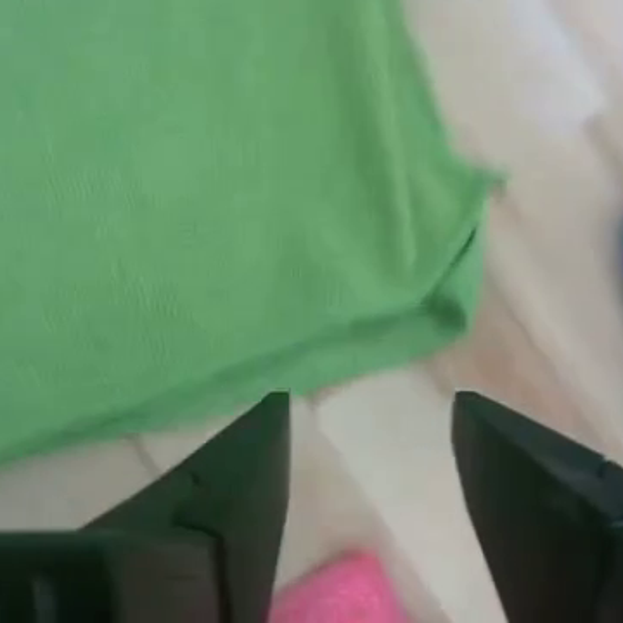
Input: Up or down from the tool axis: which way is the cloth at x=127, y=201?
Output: up
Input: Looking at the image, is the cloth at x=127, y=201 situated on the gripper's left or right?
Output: left
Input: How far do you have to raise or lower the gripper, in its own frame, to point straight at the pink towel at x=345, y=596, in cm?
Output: down by 7.2
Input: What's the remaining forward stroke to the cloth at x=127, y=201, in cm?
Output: 6.5
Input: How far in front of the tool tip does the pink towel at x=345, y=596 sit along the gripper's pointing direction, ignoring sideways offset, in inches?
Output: 0.8
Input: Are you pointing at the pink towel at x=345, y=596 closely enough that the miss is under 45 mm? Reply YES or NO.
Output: NO
